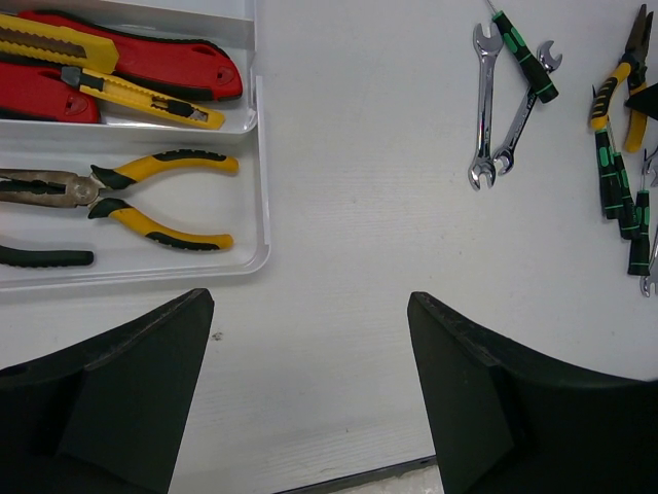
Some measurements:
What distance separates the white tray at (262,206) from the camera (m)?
0.288
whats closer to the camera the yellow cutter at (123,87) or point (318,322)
yellow cutter at (123,87)
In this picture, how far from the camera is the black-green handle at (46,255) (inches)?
10.2
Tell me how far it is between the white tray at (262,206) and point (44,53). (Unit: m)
0.159
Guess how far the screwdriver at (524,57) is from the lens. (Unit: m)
0.378
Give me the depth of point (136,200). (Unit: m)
0.283
